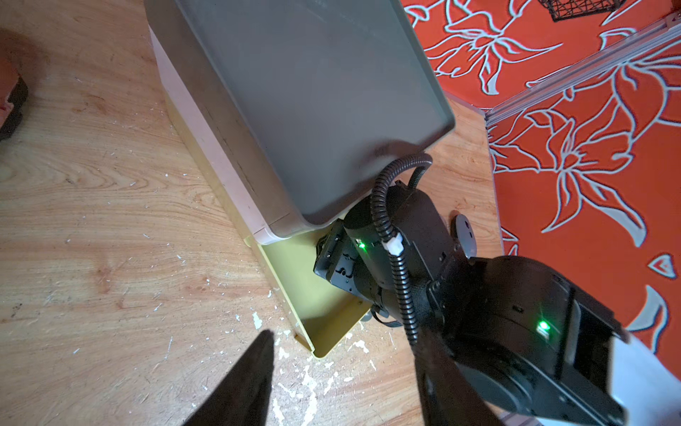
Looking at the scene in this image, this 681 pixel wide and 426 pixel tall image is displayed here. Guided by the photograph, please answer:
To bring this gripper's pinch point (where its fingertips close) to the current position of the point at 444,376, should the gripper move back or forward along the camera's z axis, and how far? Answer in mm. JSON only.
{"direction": "back", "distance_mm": 25}

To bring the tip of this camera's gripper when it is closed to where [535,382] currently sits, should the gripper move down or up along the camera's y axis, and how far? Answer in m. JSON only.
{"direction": "down", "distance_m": 0.043}

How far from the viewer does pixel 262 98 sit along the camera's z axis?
14.7 centimetres

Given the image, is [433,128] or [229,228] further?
[229,228]

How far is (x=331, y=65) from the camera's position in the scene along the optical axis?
0.588 feet

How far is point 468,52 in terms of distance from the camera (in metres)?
0.56

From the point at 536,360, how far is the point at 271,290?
28.8 centimetres

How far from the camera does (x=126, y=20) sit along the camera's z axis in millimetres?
300

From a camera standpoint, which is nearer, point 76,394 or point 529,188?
point 76,394

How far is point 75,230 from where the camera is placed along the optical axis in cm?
24.5

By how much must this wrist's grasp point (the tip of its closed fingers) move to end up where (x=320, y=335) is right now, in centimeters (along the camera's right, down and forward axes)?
(-3.4, 12.2, 24.6)

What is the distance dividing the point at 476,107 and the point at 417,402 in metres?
0.75

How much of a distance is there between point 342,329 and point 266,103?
287mm

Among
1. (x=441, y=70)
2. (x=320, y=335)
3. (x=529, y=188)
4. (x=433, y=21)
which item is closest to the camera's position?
(x=320, y=335)

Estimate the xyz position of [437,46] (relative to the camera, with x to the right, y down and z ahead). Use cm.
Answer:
(21.1, -33.8, 53.9)

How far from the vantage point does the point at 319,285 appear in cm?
36.6

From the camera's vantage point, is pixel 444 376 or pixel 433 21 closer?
pixel 444 376

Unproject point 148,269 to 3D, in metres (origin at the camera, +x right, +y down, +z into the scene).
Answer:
(-0.221, 0.067, 0.269)

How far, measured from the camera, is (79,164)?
0.837ft

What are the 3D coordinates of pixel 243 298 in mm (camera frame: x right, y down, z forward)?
(-131, 113, 312)

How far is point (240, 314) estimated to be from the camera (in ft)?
1.00

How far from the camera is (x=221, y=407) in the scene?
0.06m

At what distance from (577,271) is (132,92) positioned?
922 millimetres

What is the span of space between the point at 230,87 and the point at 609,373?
0.27 meters

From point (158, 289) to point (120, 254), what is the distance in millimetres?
52

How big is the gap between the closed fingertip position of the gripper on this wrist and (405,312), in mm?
76

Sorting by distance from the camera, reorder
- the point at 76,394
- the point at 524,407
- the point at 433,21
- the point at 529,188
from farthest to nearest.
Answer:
the point at 529,188 → the point at 433,21 → the point at 76,394 → the point at 524,407
